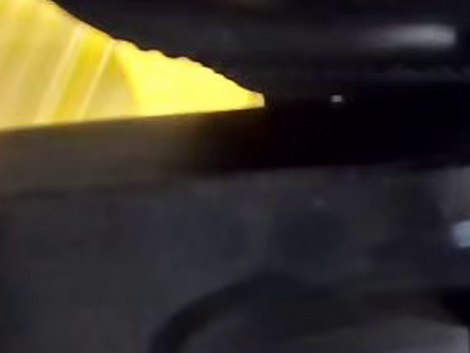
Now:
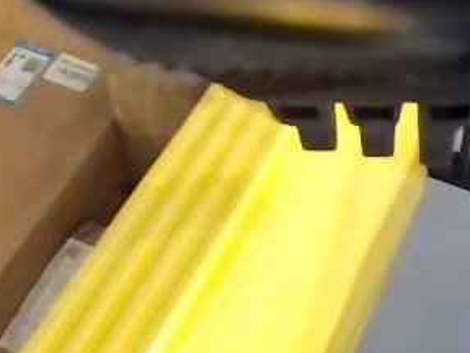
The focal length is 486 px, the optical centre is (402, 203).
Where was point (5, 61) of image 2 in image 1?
out of view
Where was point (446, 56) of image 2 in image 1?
on the gripper
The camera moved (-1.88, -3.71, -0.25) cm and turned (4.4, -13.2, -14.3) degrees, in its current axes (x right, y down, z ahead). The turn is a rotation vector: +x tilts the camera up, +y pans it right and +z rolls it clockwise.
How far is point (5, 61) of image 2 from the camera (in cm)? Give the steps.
Match in image 1: out of view, so can't triangulate
Depth ≈ 45.3 cm
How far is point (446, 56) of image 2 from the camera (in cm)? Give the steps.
Match in image 1: it moves with the camera, so can't triangulate
Depth ≈ 5.7 cm
